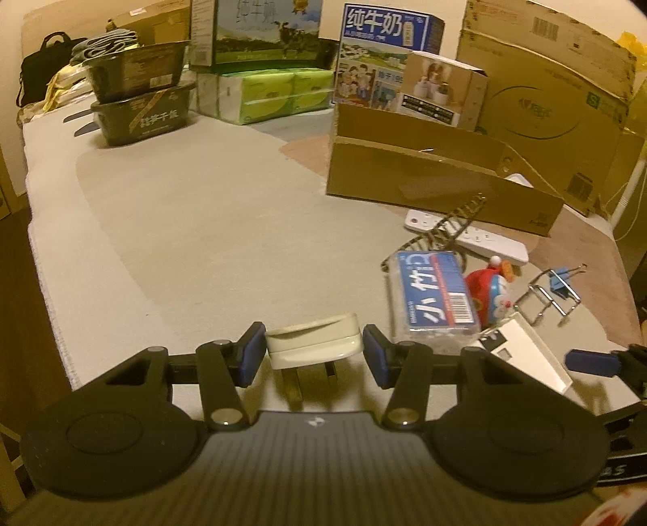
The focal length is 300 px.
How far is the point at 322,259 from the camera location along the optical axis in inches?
10.25

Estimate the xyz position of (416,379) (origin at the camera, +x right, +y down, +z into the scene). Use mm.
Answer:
(28, 35, 77)

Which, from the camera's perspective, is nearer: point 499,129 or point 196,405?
point 196,405

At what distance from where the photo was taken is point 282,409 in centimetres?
15.8

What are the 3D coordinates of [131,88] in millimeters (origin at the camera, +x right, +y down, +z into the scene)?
(-306, -279, 375)

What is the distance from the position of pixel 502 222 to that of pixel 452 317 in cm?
24.2

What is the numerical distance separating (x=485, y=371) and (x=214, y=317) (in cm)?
17.5

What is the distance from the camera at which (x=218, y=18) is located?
388mm

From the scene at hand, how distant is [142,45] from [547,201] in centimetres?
141.3

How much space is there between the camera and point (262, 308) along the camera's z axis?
0.699 feet

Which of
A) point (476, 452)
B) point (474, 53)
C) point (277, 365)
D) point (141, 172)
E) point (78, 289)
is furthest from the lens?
point (474, 53)

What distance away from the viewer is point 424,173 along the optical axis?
31.1 centimetres

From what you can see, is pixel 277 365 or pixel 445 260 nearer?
pixel 277 365

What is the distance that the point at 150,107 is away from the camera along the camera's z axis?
41.2 cm

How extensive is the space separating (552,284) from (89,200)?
55.9 centimetres

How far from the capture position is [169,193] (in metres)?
0.315

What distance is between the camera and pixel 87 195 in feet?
0.981

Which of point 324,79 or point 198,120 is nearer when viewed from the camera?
point 198,120

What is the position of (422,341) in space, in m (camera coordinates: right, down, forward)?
(0.068, 0.055, 0.180)

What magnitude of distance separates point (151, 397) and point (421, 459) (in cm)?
6.3

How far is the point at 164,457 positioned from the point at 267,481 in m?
0.021

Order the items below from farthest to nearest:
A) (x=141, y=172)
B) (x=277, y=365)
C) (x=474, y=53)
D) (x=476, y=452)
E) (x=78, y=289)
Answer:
(x=474, y=53) > (x=141, y=172) > (x=78, y=289) > (x=277, y=365) > (x=476, y=452)

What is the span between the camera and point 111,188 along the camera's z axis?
0.313 metres
